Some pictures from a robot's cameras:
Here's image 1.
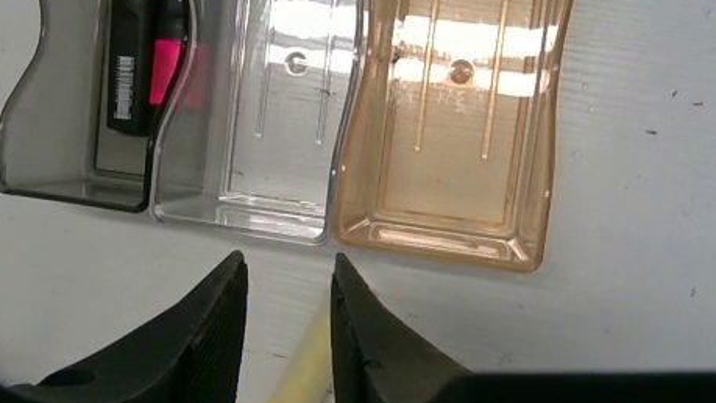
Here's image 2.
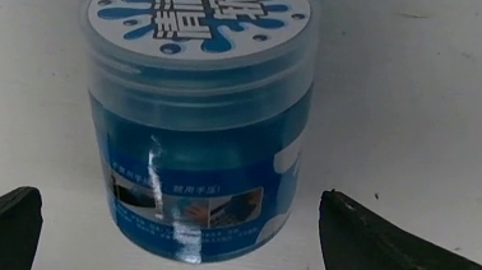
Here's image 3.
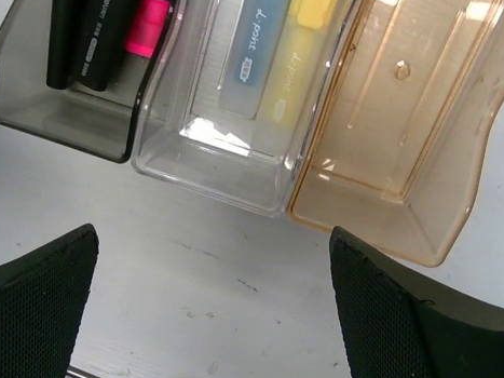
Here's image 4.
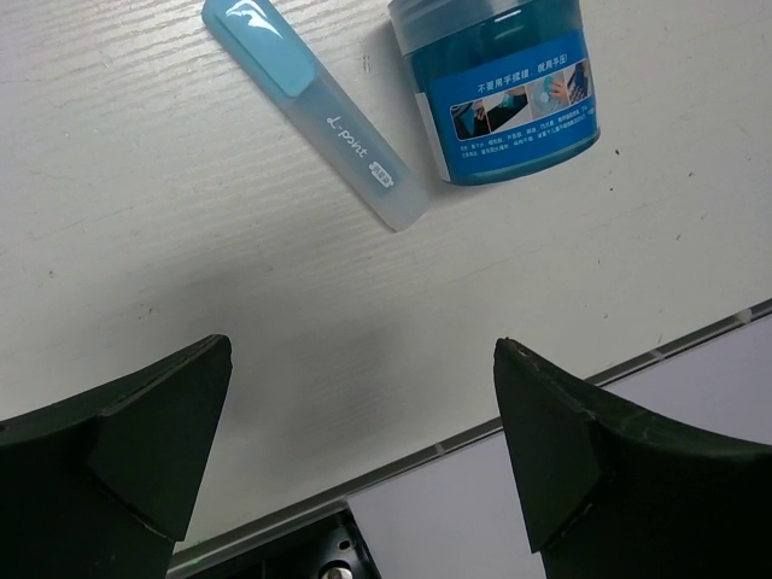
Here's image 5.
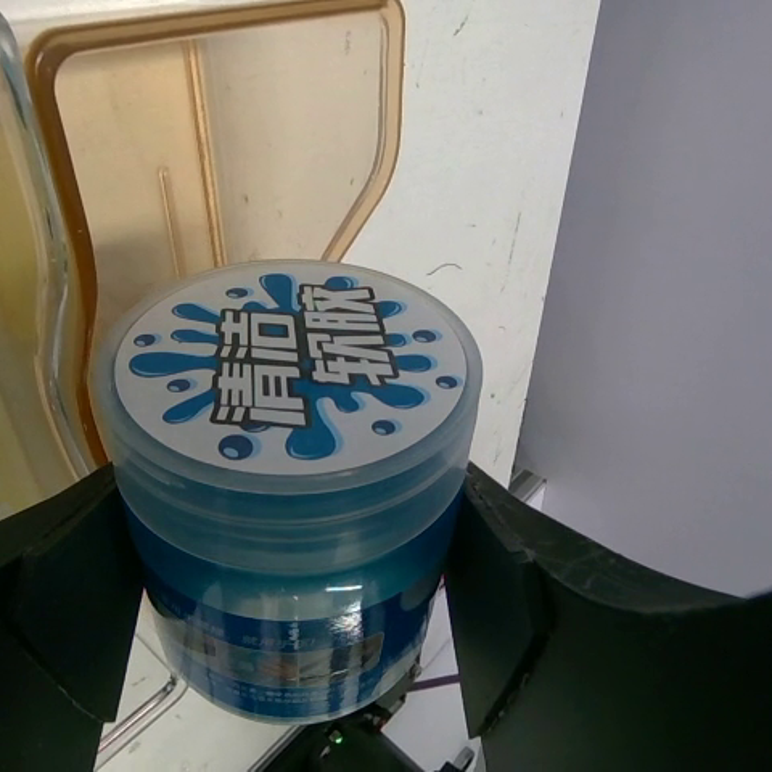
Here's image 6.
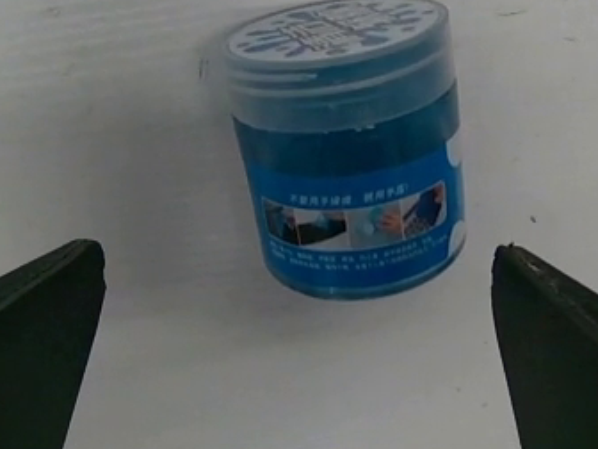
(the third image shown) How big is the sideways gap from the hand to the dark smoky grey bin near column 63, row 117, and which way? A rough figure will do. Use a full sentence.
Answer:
For the fingers to line up with the dark smoky grey bin near column 63, row 117, the hand should shift 9 cm left.
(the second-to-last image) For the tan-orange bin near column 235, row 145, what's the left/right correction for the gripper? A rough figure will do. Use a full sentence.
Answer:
To line the gripper up with the tan-orange bin near column 235, row 145, it needs to move 2 cm left.
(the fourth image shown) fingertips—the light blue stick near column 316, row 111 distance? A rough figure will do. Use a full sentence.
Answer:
The distance separating the light blue stick near column 316, row 111 from the fingertips is 10 cm.
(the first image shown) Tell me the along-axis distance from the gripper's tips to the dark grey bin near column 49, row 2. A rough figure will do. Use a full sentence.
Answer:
For the fingertips to be even with the dark grey bin near column 49, row 2, the arm must advance 18 cm.
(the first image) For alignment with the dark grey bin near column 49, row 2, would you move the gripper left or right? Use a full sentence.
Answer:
With respect to the fingers, the dark grey bin near column 49, row 2 is located on the left.
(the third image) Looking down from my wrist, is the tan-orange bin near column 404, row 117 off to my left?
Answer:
No.
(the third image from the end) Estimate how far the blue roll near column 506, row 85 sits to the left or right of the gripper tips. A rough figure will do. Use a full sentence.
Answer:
To be in line with the blue roll near column 506, row 85, the fingertips should slide 5 cm right.
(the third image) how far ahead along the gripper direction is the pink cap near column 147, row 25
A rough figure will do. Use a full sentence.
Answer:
Along the gripper's pointing direction, the pink cap near column 147, row 25 lies ahead of the fingertips by 13 cm.
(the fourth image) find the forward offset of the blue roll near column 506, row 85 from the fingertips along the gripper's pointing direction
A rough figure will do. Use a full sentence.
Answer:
The fingertips would draw level with the blue roll near column 506, row 85 after a forward move of 7 cm.
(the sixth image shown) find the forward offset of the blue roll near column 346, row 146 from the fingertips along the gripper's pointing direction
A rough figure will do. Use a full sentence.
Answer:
The forward offset of the blue roll near column 346, row 146 from the gripper's fingertips along the gripper's pointing direction is 4 cm.
